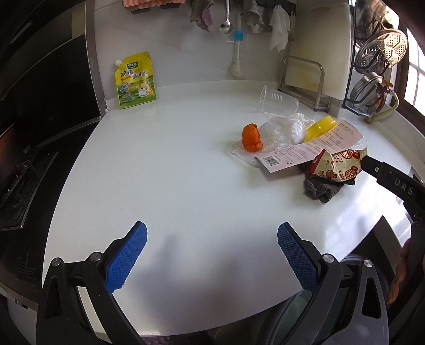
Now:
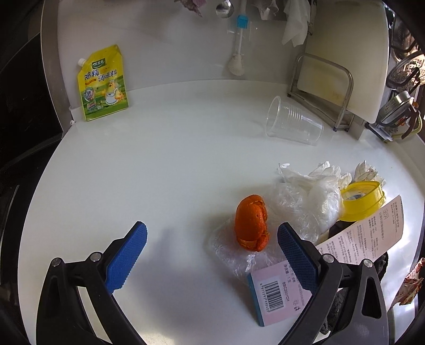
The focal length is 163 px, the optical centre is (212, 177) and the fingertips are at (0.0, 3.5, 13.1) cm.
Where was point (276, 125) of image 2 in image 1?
[266, 104]
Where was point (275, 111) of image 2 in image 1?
[264, 94]
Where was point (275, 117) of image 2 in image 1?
[264, 98]
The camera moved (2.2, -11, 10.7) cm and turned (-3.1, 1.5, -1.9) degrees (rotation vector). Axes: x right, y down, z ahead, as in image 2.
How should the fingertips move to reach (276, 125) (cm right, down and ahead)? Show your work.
Same point in image 1: (266, 104)
Lens distortion: too large to triangulate
Estimated depth ≈ 23.7 cm
Right of the camera ≈ 10.2 cm
Down from the camera ≈ -8.3 cm
From the fingertips = (right, down, depth) − fingertips = (10.2, -8.3, 23.7) − (0.0, 3.5, 13.1) = (10.2, -11.8, 10.6) cm
Between the fingers? no
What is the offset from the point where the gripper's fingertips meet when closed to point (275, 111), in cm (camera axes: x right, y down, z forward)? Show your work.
Same point in image 1: (264, 94)
Lens distortion: too large to triangulate
Estimated depth ≈ 23.4 cm
Right of the camera ≈ 10.2 cm
Down from the camera ≈ -10.7 cm
From the fingertips = (right, down, depth) − fingertips = (10.2, -10.7, 23.4) − (0.0, 3.5, 13.1) = (10.2, -14.2, 10.3) cm
Between the fingers? no
